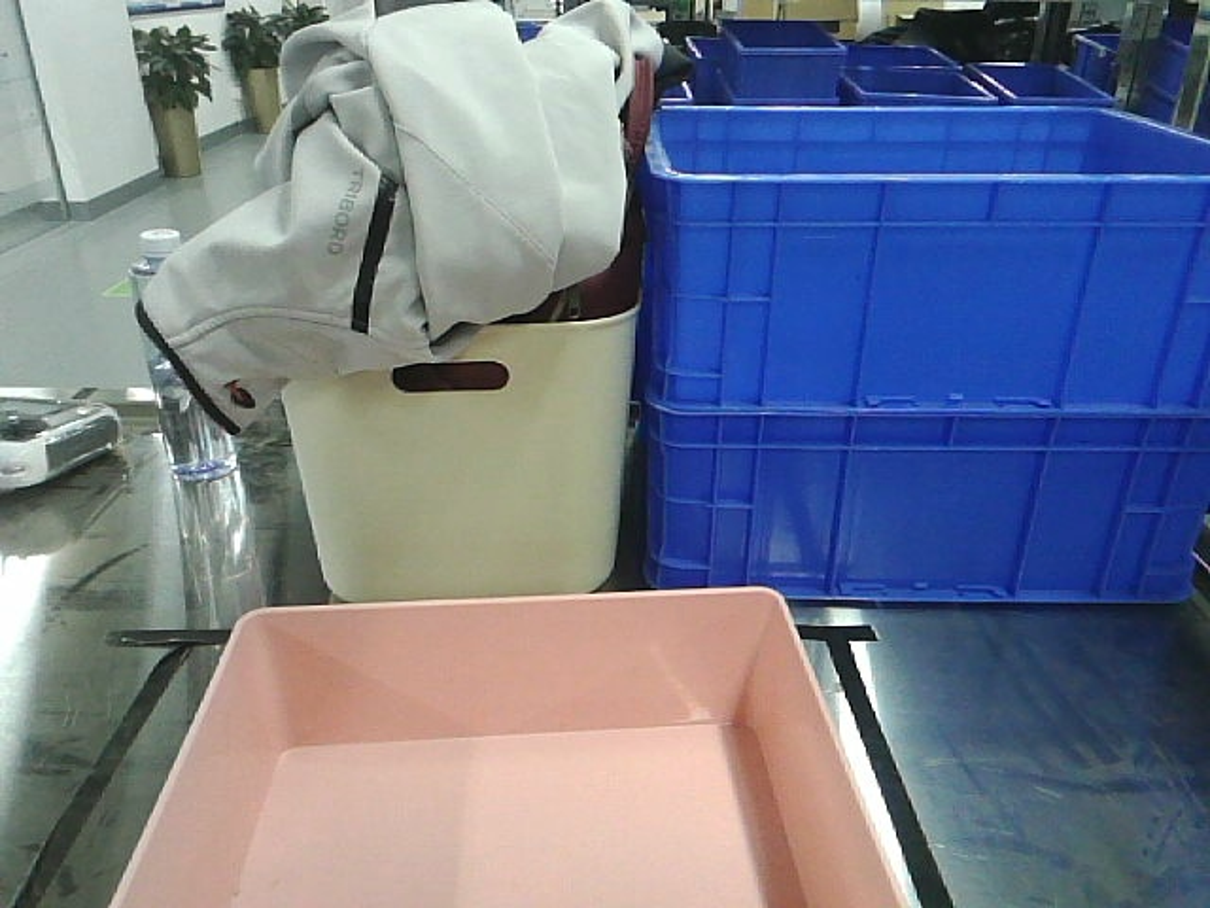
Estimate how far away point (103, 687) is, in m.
0.641
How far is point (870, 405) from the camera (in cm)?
64.2
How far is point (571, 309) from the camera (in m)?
0.614
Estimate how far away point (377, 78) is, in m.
0.496
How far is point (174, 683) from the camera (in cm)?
64.5
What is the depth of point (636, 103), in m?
0.664
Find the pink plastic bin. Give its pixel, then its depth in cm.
(621, 748), 58.6 cm
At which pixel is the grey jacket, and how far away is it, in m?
(430, 173), 0.484 m
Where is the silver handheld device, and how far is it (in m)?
(48, 437), 0.853 m
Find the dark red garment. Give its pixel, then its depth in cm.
(617, 292), 64.1 cm
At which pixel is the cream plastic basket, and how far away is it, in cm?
(518, 490), 66.3 cm
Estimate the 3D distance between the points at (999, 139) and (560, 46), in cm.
46.8
